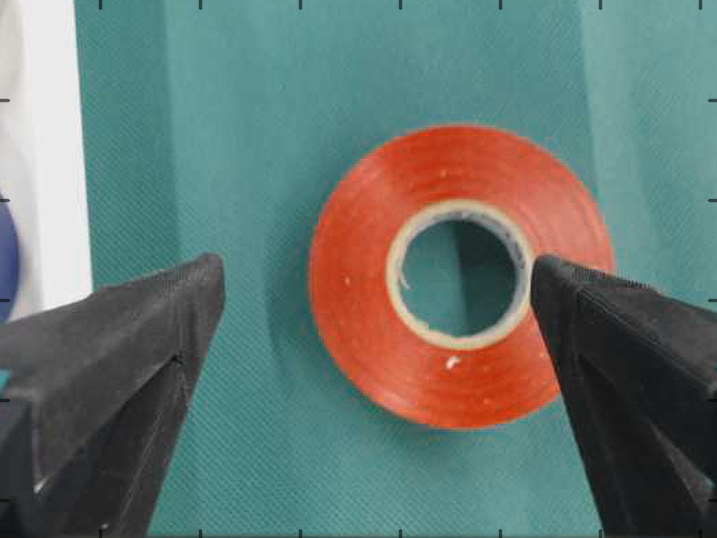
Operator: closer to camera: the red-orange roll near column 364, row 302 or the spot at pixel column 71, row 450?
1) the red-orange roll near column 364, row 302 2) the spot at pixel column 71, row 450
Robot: 2
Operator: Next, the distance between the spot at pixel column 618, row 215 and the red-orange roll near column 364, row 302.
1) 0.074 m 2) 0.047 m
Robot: 1
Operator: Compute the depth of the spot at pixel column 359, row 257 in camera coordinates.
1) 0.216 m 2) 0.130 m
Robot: 1
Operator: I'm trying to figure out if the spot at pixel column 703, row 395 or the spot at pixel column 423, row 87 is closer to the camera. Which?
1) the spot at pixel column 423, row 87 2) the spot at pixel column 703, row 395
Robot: 2
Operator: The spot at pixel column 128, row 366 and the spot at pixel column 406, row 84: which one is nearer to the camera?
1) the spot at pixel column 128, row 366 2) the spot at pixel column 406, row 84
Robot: 1
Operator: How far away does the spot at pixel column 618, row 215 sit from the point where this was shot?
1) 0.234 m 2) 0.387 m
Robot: 1
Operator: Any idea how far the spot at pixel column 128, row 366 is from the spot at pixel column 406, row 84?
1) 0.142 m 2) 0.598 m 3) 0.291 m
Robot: 1
